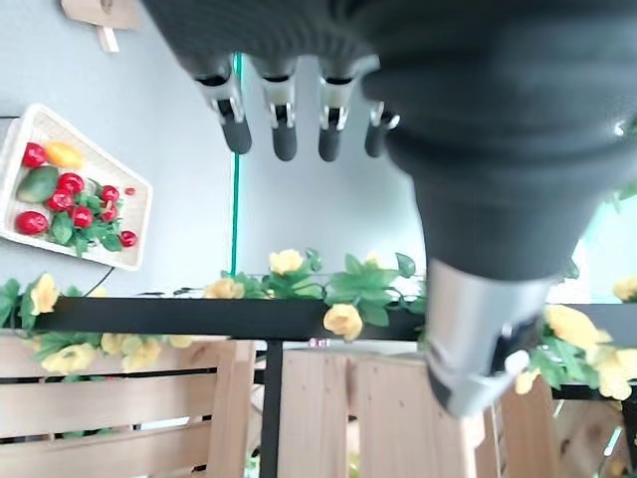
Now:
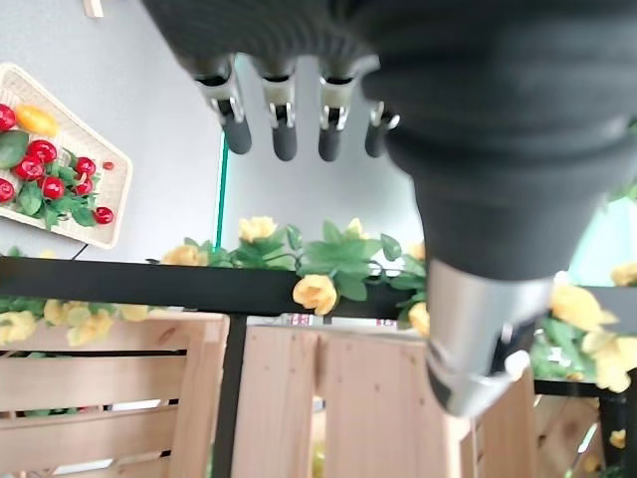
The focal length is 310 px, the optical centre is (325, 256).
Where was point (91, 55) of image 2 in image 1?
[109, 88]
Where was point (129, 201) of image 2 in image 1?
[151, 224]
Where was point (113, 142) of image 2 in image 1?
[134, 169]
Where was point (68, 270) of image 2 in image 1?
[122, 307]
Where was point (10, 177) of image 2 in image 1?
[43, 210]
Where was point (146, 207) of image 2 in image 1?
[165, 228]
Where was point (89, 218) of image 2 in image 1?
[116, 243]
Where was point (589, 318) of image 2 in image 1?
[587, 337]
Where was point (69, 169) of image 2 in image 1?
[95, 198]
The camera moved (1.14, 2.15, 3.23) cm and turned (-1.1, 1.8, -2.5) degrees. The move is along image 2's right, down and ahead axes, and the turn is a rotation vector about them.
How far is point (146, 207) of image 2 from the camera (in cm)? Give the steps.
Match in image 1: (165, 228)
Lens distortion: small
With the camera's turn undone = (165, 228) rotated by (1.1, -1.8, 2.5) degrees = (154, 214)
Parallax in x = 154 - 146 = 8 px, too small to triangulate
Depth ~ 118.8 cm
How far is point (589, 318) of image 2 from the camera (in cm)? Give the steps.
Match in image 1: (587, 337)
Lens distortion: small
With the camera's turn undone = (587, 337) rotated by (1.1, -1.8, 2.5) degrees = (566, 340)
Parallax in x = 566 - 589 = -23 px
Pixels from centre = 566 - 325 = 241 px
Depth = (focal length * move right - pixels from centre * move ahead) / parallax = (310 * 1.14 - 241 * 3.23) / (-23) = (353.4 - 778.43) / (-23) = -425.03 / (-23) = 18.5 cm
